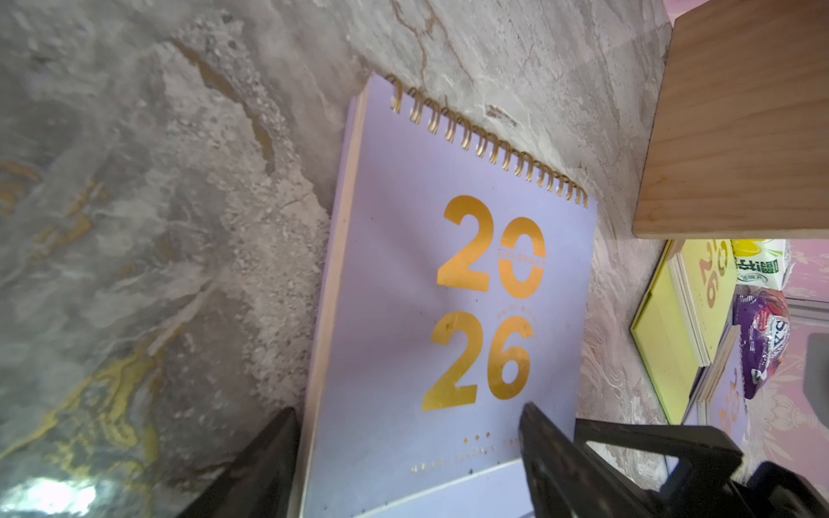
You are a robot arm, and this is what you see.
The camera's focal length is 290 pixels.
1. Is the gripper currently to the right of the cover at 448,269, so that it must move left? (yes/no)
No
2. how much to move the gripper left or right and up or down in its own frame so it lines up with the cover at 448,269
Right: 0.6 inches, up: 1.2 inches
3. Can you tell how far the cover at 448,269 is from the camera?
4.6 inches
